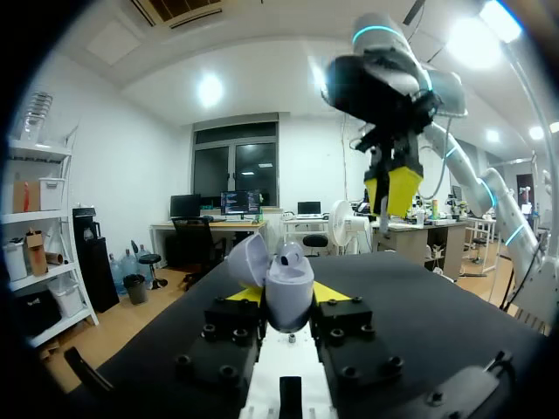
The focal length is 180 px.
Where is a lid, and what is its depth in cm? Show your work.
Position in the image: (249, 259)
Edge pixels: (242, 282), (254, 233)
Span in the image = √((254 − 242)² + (282 − 233)²) = 50 px
Real span ≈ 2.9 cm
Distance from the camera = focal length × real span ÷ span in the image = 180 × 2.9 ÷ 50 = 10.4 cm
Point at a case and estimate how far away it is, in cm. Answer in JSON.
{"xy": [292, 281], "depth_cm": 8.6}
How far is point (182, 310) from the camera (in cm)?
29.0
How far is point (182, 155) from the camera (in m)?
2.919
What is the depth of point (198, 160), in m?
3.067
